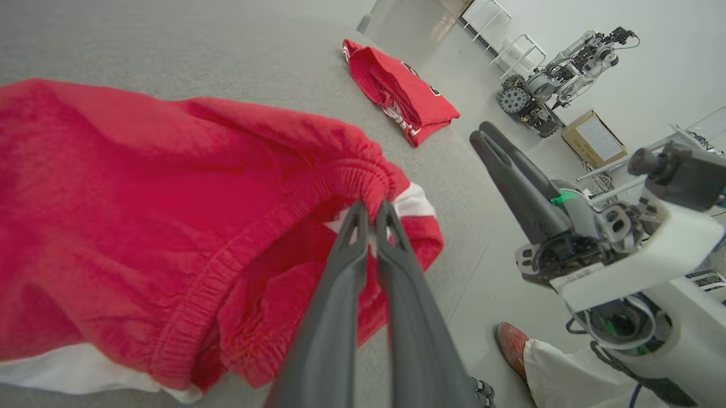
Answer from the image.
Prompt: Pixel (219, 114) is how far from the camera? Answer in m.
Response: 0.178 m.

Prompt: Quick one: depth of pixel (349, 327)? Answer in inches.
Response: 2.5 in.

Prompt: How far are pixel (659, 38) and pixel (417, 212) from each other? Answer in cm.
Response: 390.4 cm.

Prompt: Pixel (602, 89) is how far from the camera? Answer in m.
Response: 2.881 m.

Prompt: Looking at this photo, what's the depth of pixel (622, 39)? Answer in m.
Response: 2.031 m.

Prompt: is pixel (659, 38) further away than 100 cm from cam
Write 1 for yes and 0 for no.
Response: 1

